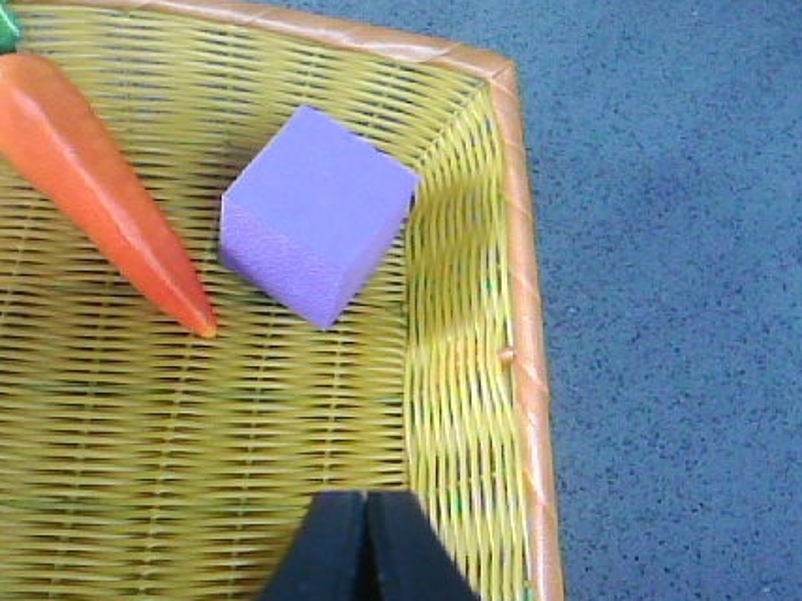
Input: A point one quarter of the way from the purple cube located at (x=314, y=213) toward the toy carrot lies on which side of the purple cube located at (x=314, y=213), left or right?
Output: Left
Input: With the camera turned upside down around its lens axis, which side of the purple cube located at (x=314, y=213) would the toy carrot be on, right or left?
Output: Right
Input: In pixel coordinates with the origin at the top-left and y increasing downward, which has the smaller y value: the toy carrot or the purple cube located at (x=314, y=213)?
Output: The toy carrot
